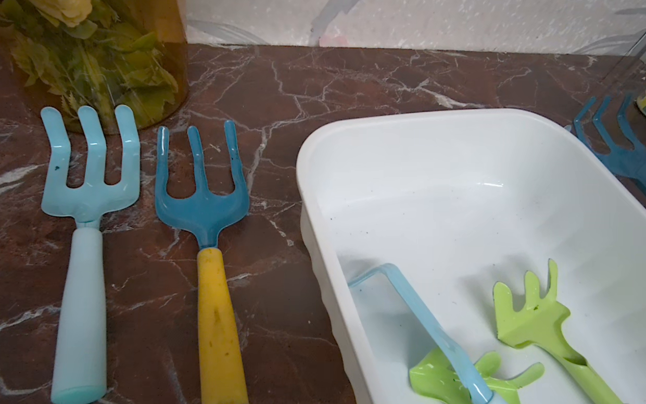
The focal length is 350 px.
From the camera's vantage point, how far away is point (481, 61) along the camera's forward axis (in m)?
0.52

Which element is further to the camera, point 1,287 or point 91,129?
point 91,129

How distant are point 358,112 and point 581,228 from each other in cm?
22.5

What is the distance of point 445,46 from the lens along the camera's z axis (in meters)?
0.56

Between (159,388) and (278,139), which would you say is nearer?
(159,388)

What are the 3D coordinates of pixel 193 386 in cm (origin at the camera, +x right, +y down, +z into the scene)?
(-7.7, 10.3, 19.4)

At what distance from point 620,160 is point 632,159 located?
2.1cm

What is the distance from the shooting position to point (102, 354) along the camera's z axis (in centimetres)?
18.1

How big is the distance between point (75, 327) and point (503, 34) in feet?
2.11

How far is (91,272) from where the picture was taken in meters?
0.20

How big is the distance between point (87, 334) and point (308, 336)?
0.434 feet

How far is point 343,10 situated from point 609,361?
44.0 centimetres

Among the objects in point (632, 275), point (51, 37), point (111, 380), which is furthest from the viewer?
point (632, 275)

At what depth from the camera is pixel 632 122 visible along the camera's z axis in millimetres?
512

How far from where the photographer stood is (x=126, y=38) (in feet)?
0.90

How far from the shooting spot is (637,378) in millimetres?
260

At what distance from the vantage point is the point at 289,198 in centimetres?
29.9

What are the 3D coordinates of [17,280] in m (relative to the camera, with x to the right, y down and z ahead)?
(-0.196, 0.047, 0.207)

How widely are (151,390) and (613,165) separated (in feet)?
1.71

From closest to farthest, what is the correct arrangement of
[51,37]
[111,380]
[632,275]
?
[111,380]
[51,37]
[632,275]

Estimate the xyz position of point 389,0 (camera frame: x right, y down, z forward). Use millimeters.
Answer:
(83, -239, 487)

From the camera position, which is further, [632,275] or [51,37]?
[632,275]

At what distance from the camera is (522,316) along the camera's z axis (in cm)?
26.5
